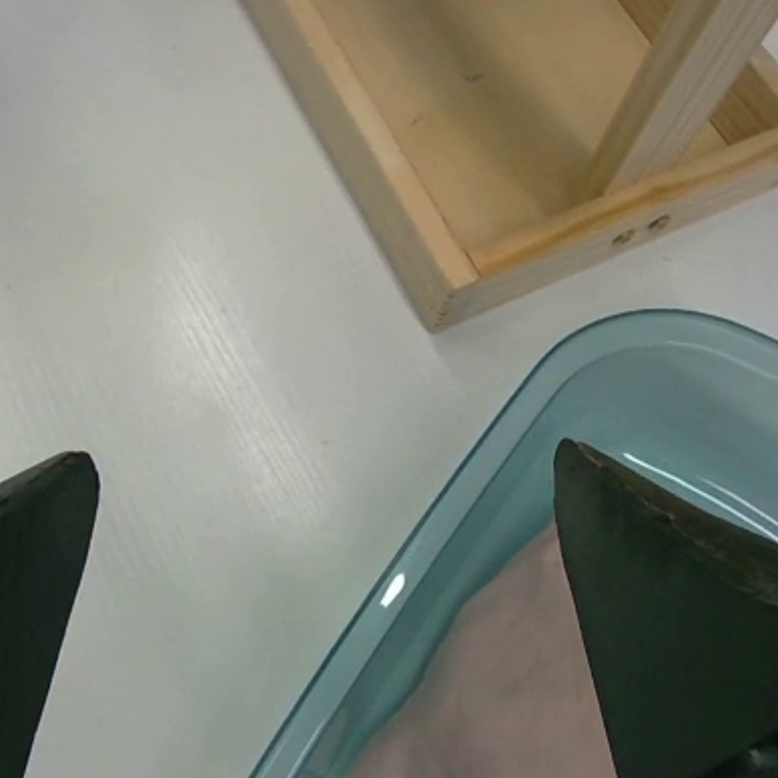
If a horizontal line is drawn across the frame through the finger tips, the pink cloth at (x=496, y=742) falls below it.
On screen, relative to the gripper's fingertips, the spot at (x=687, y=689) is lower.
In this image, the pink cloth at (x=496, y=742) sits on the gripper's right.
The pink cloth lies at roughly 29.5 cm from the camera.
